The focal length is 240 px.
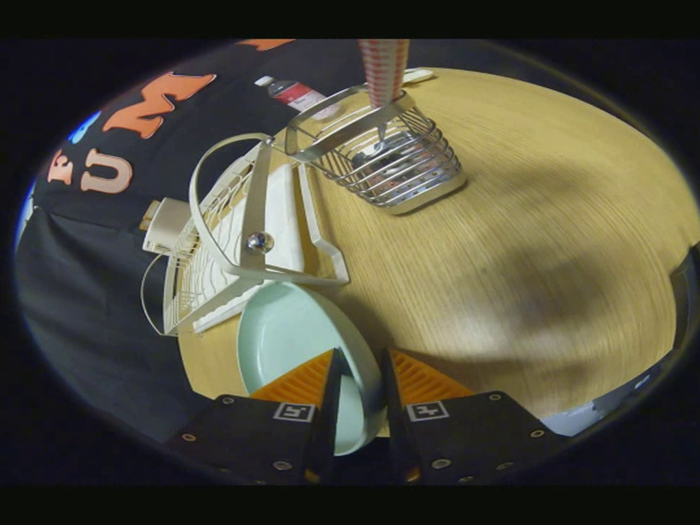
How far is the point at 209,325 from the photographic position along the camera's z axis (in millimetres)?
365

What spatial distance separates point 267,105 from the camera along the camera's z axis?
464 millimetres

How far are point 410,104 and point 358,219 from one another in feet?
0.435

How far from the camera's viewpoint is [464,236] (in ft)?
0.498

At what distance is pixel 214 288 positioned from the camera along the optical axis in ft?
1.228

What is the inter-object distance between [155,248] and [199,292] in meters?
0.270

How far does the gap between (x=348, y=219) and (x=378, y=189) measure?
66 mm

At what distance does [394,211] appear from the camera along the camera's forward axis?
18.5 centimetres

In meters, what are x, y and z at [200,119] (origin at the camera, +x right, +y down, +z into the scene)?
(-0.404, -0.448, 0.433)

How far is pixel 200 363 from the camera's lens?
0.385 meters

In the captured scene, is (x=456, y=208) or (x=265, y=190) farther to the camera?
(x=265, y=190)

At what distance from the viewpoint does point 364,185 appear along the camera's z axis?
16.3 centimetres

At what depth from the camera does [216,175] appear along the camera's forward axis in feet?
2.054

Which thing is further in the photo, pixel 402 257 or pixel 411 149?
pixel 402 257

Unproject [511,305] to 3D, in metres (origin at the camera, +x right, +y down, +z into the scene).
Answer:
(0.099, 0.029, 0.121)

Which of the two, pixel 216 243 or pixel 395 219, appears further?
pixel 395 219

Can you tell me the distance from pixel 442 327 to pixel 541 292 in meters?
0.072

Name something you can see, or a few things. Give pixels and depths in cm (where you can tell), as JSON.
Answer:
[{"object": "wire basket", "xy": [384, 163]}, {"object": "dish rack", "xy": [231, 240], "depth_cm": 37.0}]
